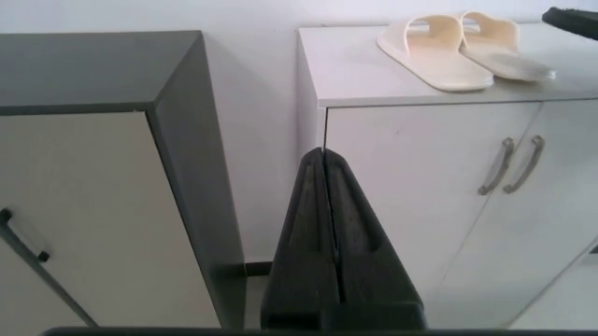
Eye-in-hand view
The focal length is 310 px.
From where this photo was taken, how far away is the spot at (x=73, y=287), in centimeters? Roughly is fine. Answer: 34 cm.
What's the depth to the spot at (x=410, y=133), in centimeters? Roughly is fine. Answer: 23 cm.
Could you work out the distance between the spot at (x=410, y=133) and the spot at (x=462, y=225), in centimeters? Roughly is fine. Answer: 15 cm.
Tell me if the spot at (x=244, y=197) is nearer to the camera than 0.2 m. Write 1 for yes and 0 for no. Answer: 0
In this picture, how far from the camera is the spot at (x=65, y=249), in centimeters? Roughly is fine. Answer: 30 cm.
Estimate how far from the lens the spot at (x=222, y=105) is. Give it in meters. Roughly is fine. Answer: 0.41 m.
